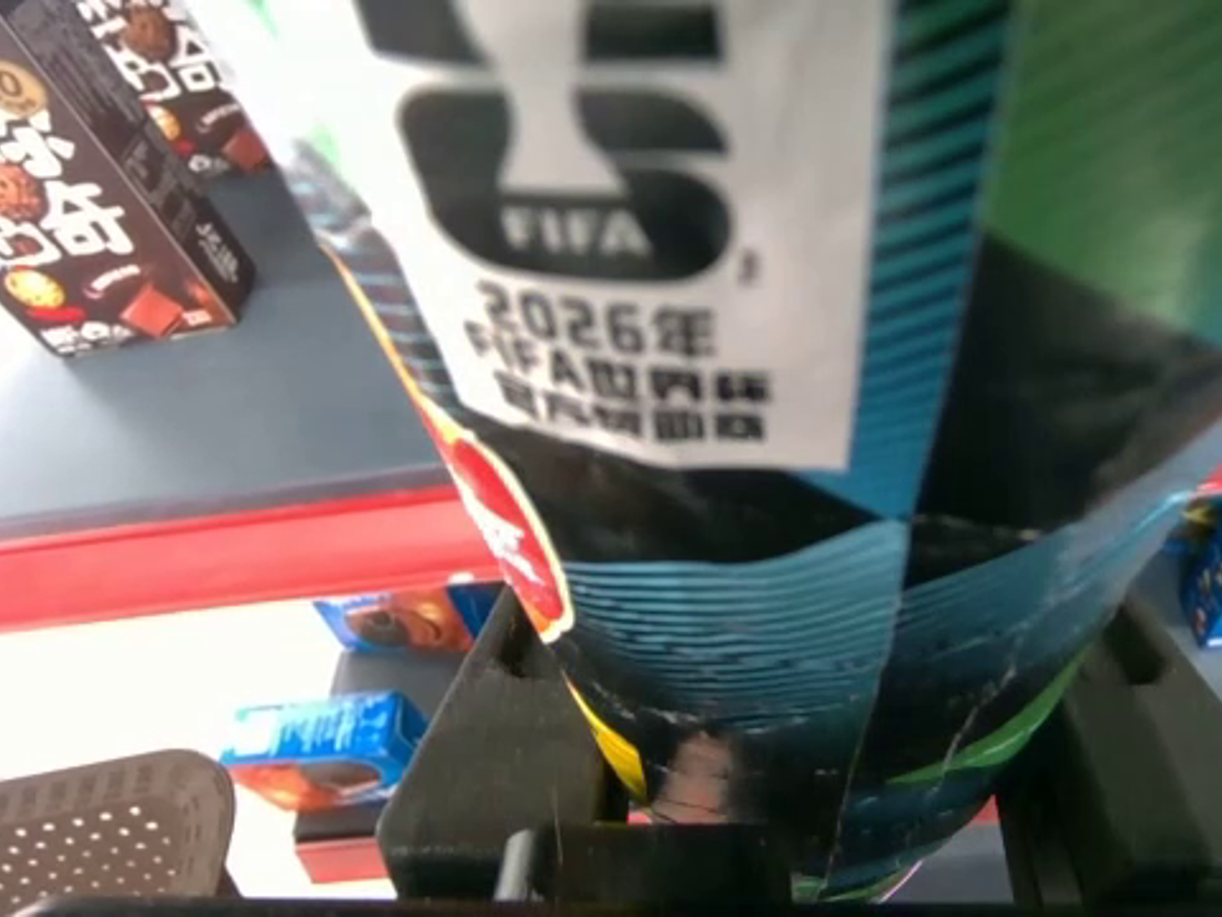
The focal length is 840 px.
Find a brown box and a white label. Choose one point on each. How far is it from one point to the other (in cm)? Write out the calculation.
Brown box: pixel (57, 194), depth ≈ 32.2 cm
White label: pixel (612, 174), depth ≈ 3.4 cm
Offset across the image ≈ 27.3 cm
Depth offset = 32.2 - 3.4 = 28.8 cm
Total distance = √(offset across the image² + depth offset²) = √(27.3² + 28.8²) = 39.7 cm
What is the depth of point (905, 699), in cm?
6.3
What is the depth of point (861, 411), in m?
0.042
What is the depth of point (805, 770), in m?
0.071
